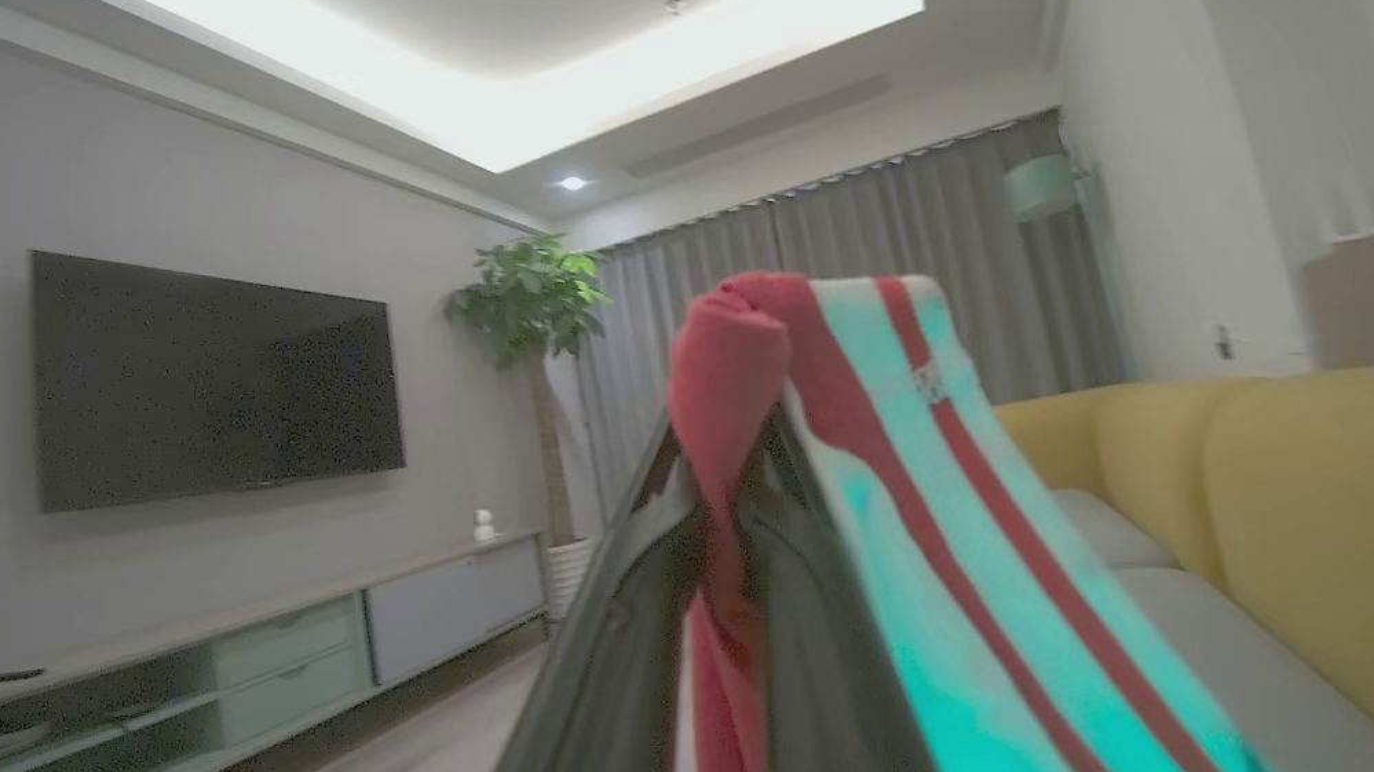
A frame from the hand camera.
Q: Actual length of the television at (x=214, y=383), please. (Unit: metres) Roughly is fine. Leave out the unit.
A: 1.2
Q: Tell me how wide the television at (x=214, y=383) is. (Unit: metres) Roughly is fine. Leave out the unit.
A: 0.7
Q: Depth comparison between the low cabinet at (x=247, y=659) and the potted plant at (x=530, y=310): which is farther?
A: potted plant
